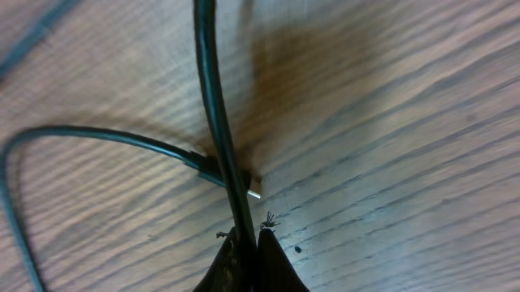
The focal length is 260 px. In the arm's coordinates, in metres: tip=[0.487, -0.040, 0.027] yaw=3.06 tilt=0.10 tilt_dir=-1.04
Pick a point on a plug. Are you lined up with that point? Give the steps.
Plug: at (212, 171)
Where the gripper would land: (261, 195)
Gap right in the image: about -0.022 m
Gap up in the image: about 0.012 m
Image right, in the arm's axes = (cos(yaw), sin(yaw)) = (cos(3.06), sin(3.06)) = (-0.997, 0.082)
Image up, in the arm's axes = (-sin(yaw), cos(yaw)) = (-0.082, -0.997)
Move = gap right * image right + gap up * image up = -0.022 * (-0.997, 0.082) + 0.012 * (-0.082, -0.997) = (0.021, -0.014) m
Goal = tip + move = (0.487, -0.040) + (0.021, -0.014) = (0.508, -0.054) m
Length of the move = sqrt(0.021^2 + (-0.014)^2) = 0.025 m
Lined up (within 0.02 m)? 0.025 >= 0.02, so no
